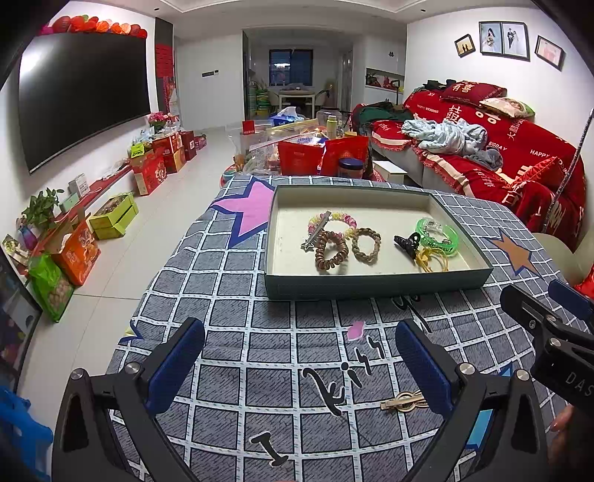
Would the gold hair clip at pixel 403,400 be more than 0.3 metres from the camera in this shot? No
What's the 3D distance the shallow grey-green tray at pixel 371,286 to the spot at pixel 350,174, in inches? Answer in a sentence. The shallow grey-green tray at pixel 371,286 and the spot at pixel 350,174 sit about 24.3 inches from each other.
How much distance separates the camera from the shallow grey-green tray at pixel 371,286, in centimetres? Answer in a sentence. The shallow grey-green tray at pixel 371,286 sits 22.1 centimetres from the camera.
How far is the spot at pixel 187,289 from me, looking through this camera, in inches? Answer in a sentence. Measured from the camera, the spot at pixel 187,289 is 9.4 inches away.
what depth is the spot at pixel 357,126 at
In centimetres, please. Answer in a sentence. The spot at pixel 357,126 lies at roughly 239.8 centimetres from the camera.
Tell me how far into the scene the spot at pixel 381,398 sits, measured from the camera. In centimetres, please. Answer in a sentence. In this image, the depth of the spot at pixel 381,398 is roughly 15.1 centimetres.
